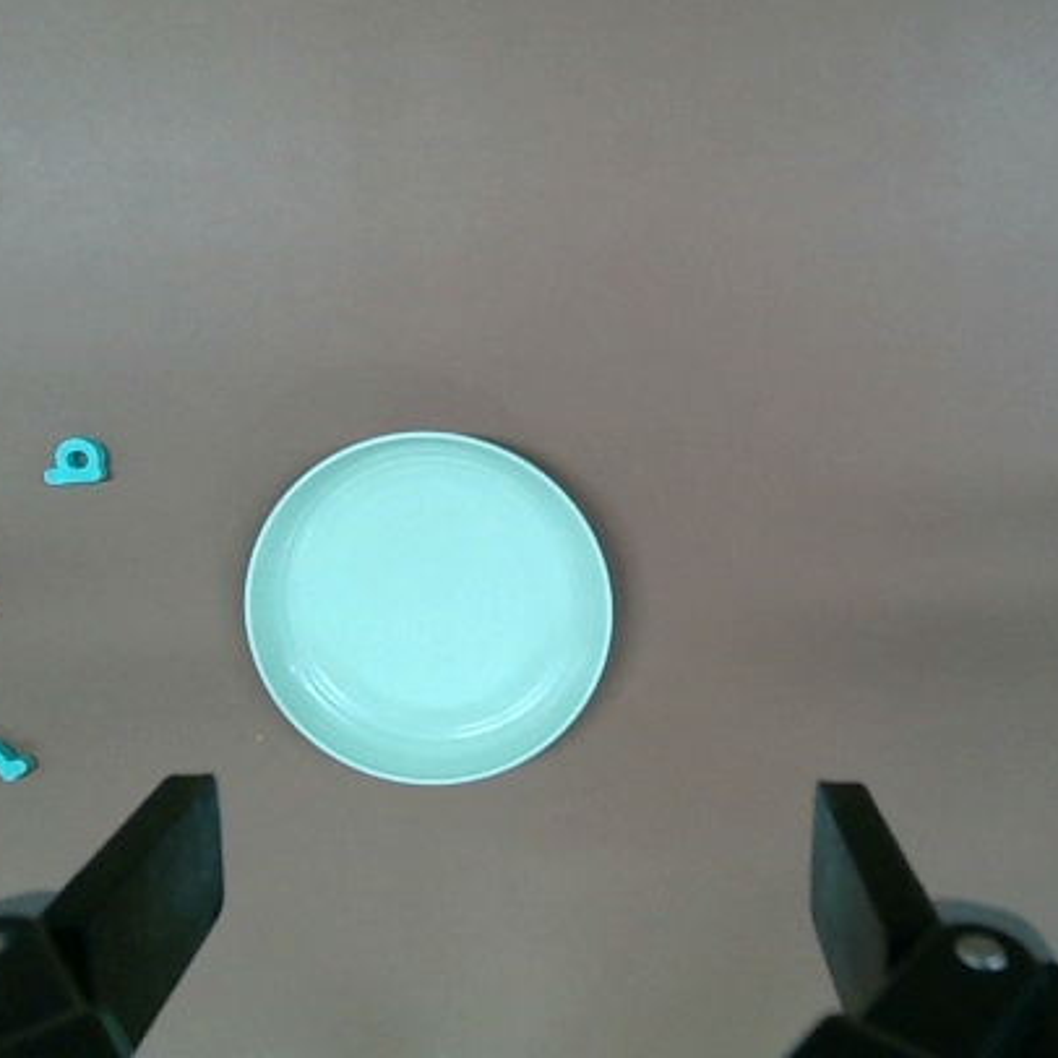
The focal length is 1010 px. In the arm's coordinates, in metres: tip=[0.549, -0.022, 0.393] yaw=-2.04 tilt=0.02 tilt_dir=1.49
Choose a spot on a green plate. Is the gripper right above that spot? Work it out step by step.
Green plate: at (433, 605)
Going straight down, the gripper lands at: (577, 457)
Offset right in the picture ≈ -0.081 m
Offset up in the picture ≈ -0.083 m
Picture right, in the arm's axes = (cos(yaw), sin(yaw)) = (cos(-2.04), sin(-2.04)) = (-0.452, -0.892)
Picture up, in the arm's axes = (-sin(yaw), cos(yaw)) = (0.892, -0.452)
Move = offset right × picture right + offset up × picture up = -0.081 × (-0.452, -0.892) + (-0.083) × (0.892, -0.452) = (-0.037, 0.110) m
New position = tip + move = (0.549, -0.022) + (-0.037, 0.110) = (0.512, 0.088) m
Length of the move = √((-0.037)² + 0.110²) = 0.116 m
Lined up (within 0.02 m)? 0.116 ≥ 0.02, so no
